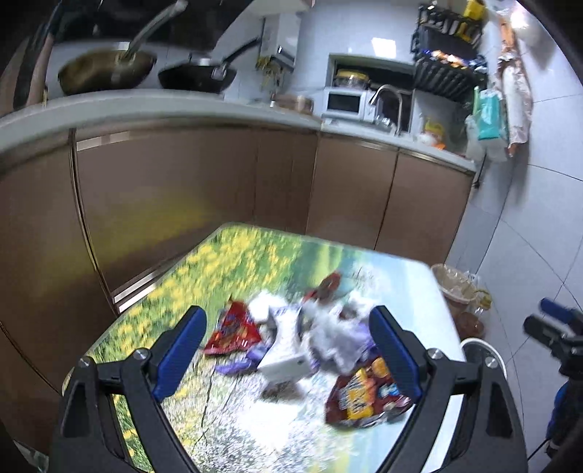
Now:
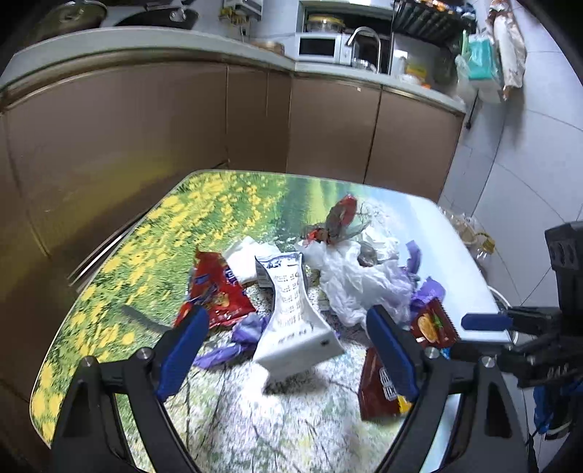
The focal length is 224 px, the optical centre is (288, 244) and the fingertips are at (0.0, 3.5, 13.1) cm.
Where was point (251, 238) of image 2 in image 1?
[267, 291]
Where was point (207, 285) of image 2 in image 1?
[233, 321]
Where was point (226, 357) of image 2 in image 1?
[239, 368]
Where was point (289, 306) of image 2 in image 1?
[285, 340]
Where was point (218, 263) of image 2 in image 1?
[243, 307]
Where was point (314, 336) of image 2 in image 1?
[295, 356]
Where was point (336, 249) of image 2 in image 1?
[325, 307]
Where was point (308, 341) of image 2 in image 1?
[290, 359]
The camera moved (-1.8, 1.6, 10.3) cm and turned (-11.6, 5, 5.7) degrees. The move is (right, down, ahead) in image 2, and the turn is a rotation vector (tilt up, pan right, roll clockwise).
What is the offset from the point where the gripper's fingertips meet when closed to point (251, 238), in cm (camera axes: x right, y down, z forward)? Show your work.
Same point in image 1: (267, 291)
Lens distortion: too large to triangulate
Depth ≈ 28.3 cm
Right of the camera = (x − centre x) × depth ÷ focal length = (251 − 288) × 28.3 ÷ 224 = -4.7 cm
Down from the camera = (y − centre y) × depth ÷ focal length = (238 − 244) × 28.3 ÷ 224 = -0.8 cm
From the fingertips = (right, down, depth) − fingertips = (-4.7, -0.8, 28.3) − (0.0, 3.5, 13.1) = (-4.7, -4.3, 15.2) cm
Between the fingers? no
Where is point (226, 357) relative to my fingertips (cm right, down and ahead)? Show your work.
Same point in image 1: (239, 368)
Lens distortion: too large to triangulate
Depth ≈ 16.2 cm
Right of the camera ≈ -5.1 cm
Down from the camera ≈ 9.3 cm
From the fingertips = (right, down, depth) − fingertips = (-5.1, 9.3, 16.2) − (0.0, 3.5, 13.1) = (-5.1, 5.8, 3.1) cm
Between the fingers? no
